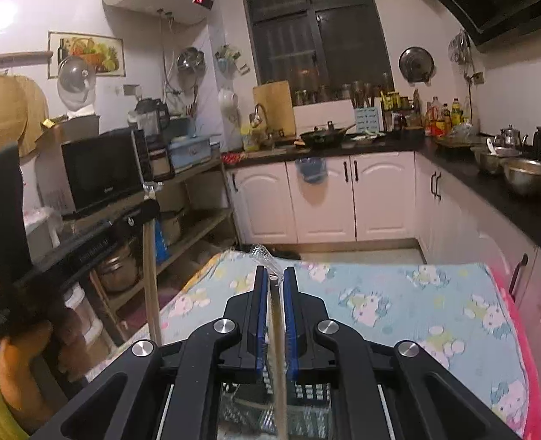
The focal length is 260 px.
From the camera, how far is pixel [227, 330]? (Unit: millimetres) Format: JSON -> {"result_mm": 78}
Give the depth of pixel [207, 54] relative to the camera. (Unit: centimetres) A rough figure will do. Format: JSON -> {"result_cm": 177}
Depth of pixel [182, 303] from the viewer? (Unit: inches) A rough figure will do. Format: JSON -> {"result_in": 25}
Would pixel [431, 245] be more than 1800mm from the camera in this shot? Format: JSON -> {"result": false}
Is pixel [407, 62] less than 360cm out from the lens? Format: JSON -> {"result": true}
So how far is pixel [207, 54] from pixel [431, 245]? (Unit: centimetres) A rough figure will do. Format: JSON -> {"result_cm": 209}
